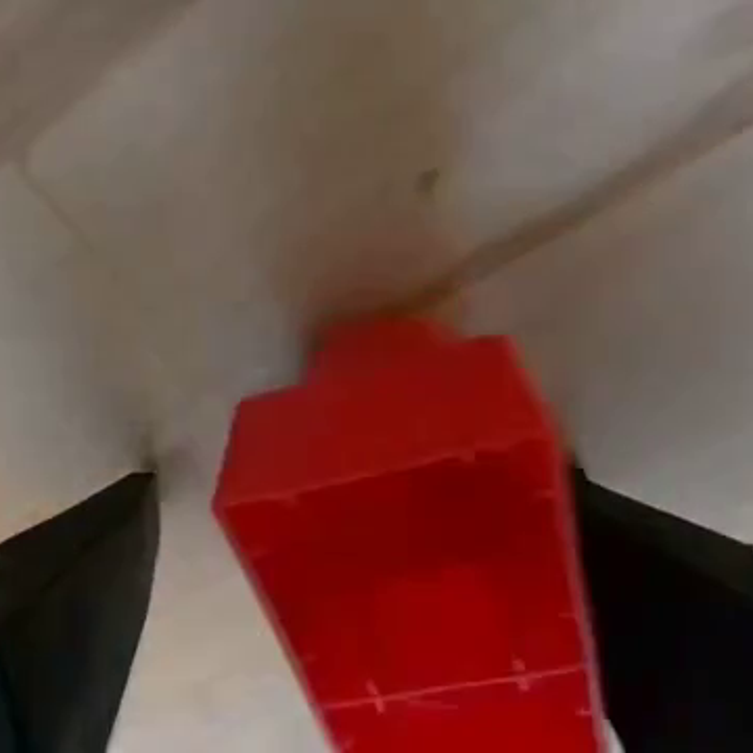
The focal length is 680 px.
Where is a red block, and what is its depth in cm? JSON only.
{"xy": [392, 505], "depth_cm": 6.8}
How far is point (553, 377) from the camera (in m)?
0.097
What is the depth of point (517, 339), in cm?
9.4
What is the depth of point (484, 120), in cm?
8.0
